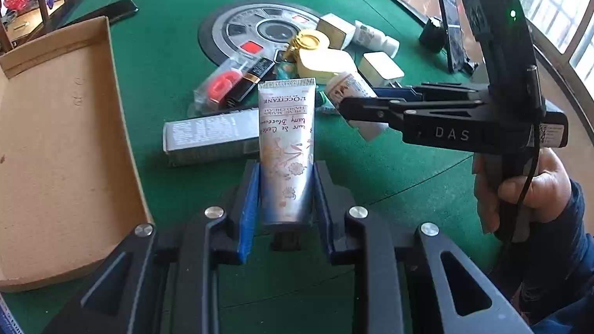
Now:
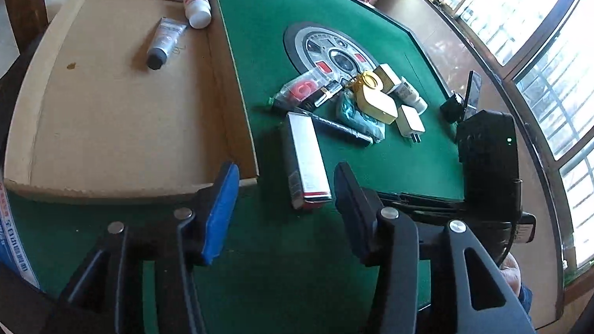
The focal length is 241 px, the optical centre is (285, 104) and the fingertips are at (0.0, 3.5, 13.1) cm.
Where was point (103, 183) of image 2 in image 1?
[48, 264]
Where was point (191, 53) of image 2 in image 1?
[93, 98]
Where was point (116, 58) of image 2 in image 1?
[32, 135]
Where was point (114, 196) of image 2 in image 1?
[57, 274]
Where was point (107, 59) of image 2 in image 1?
[26, 139]
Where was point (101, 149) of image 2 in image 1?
[39, 232]
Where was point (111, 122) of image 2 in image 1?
[39, 203]
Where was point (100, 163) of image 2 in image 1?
[42, 246]
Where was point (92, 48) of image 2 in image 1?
[15, 134]
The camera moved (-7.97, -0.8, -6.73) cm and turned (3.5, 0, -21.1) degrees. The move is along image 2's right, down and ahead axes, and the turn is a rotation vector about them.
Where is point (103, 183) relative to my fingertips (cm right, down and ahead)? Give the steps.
Match in image 1: (48, 264)
Lens distortion: too large to triangulate
Estimated depth: about 13.9 cm
Right of the camera: about -14.2 cm
Down from the camera: about 6.1 cm
From the fingertips = (right, down, depth) - fingertips = (-14.2, 6.1, 13.9) - (0.0, 3.5, 13.1) = (-14.2, 2.6, 0.8) cm
Between the fingers? no
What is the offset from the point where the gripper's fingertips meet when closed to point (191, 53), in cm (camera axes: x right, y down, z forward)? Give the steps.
Match in image 1: (93, 98)
Lens distortion: too large to triangulate
Estimated depth: about 26.7 cm
Right of the camera: about -11.2 cm
Down from the camera: about -6.0 cm
From the fingertips = (right, down, depth) - fingertips = (-11.2, -6.0, 26.7) - (0.0, 3.5, 13.1) = (-11.2, -9.5, 13.6) cm
Between the fingers? no
